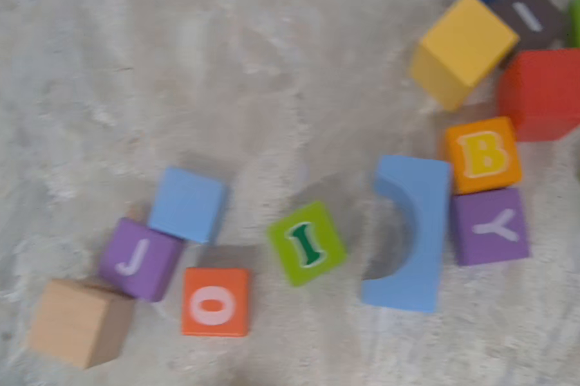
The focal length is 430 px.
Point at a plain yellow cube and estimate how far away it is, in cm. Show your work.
Location: (468, 41)
Edges: (432, 27), (486, 76)
Size in pixels = √((486 - 432)² + (76 - 27)²) = 73 px
True size ≈ 3.1 cm
Depth = focal length · true size / size in pixels = 430 · 3.1 / 73 = 18.3 cm
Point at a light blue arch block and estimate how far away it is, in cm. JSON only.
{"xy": [412, 181], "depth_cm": 18.4}
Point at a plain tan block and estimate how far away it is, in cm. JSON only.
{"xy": [82, 323], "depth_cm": 18.9}
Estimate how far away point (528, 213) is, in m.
0.21
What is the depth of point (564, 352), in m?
0.20
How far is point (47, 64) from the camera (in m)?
0.24
